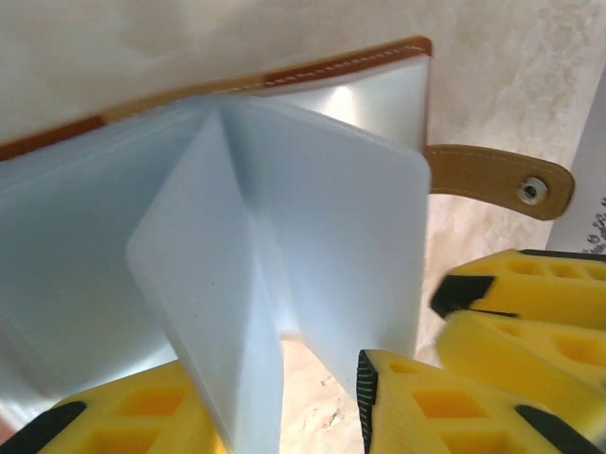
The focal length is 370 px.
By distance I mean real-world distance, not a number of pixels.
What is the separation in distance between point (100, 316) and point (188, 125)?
55mm

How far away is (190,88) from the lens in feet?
0.33

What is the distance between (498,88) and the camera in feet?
0.78

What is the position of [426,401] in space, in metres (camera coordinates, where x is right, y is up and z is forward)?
(0.024, -0.032, 0.069)

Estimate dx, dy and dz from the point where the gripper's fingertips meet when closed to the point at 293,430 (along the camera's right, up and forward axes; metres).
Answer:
(-0.003, -0.073, 0.103)

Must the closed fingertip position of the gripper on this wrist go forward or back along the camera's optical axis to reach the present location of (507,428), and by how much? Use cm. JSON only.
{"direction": "back", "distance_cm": 3.7}

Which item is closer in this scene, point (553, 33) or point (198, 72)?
point (198, 72)

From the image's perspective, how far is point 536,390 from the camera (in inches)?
3.19

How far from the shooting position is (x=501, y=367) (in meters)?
0.09

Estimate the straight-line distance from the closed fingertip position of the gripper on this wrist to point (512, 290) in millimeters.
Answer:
74

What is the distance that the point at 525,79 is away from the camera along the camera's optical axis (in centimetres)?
26.5

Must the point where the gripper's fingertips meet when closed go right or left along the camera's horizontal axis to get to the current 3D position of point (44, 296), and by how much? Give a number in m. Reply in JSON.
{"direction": "left", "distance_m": 0.059}

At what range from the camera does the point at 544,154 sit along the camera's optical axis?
0.37 meters

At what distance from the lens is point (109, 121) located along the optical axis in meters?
0.09

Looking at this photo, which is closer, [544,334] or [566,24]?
[544,334]

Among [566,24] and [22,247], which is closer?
[22,247]

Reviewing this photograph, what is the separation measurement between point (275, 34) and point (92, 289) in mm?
89

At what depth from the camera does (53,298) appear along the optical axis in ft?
0.28

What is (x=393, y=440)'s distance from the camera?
6.4 cm

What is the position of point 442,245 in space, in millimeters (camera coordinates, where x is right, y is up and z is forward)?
(101, -11, 258)

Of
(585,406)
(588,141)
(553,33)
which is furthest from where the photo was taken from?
(588,141)

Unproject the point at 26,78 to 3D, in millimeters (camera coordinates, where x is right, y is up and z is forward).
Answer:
(-55, 31, 75)

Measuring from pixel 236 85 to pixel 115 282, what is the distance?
6.4cm

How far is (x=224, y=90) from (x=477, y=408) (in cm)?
9.8

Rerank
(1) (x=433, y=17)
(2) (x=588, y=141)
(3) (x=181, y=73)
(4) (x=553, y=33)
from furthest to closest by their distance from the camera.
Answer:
(2) (x=588, y=141) → (4) (x=553, y=33) → (1) (x=433, y=17) → (3) (x=181, y=73)

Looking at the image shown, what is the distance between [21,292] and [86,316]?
17 mm

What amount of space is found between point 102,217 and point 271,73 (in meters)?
0.07
